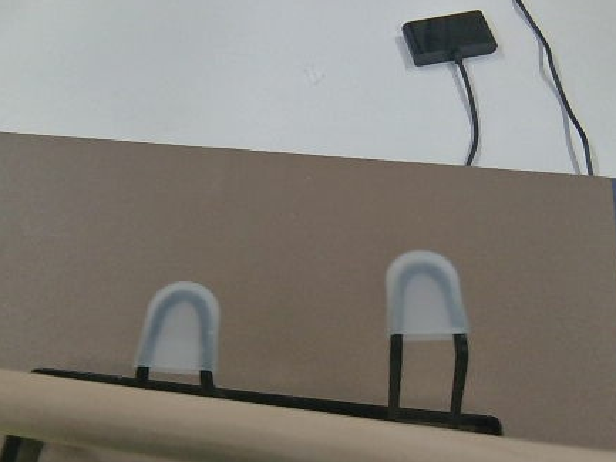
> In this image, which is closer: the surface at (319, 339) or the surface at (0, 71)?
The surface at (319, 339).
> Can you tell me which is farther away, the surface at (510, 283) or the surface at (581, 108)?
The surface at (581, 108).
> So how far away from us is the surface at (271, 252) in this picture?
36.9 centimeters.
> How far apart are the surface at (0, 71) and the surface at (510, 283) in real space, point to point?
50.2 centimeters.
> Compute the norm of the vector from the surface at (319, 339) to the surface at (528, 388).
10.6 centimeters.
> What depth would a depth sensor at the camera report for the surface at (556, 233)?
36.3 centimeters.
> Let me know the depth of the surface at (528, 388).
31.7 centimeters.
